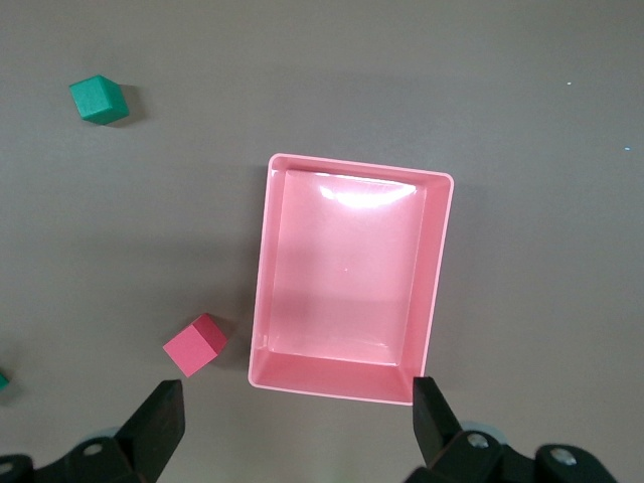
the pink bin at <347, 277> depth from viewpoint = 24 inches.
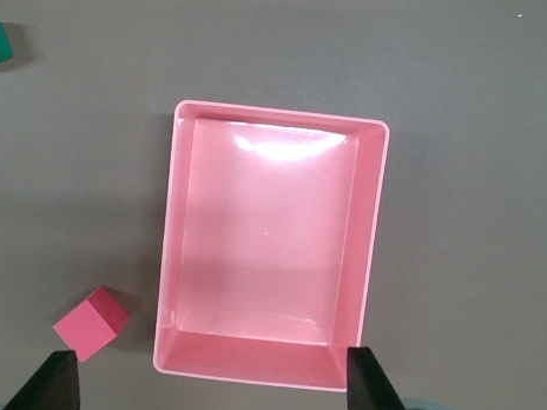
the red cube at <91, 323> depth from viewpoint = 22 inches.
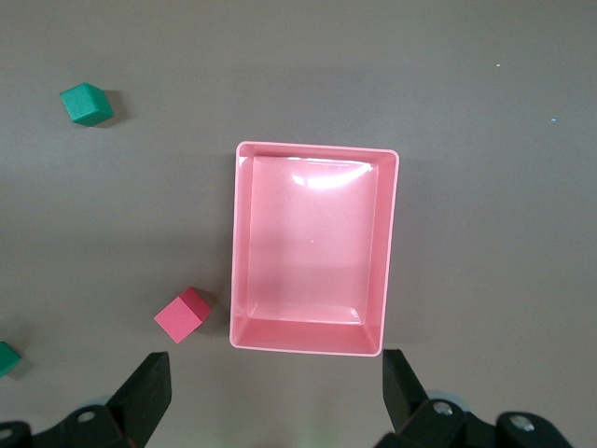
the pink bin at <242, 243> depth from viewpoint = 24 inches.
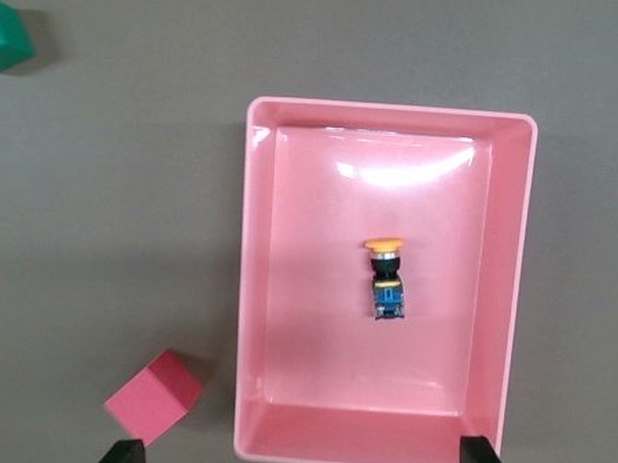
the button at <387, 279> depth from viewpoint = 20 inches.
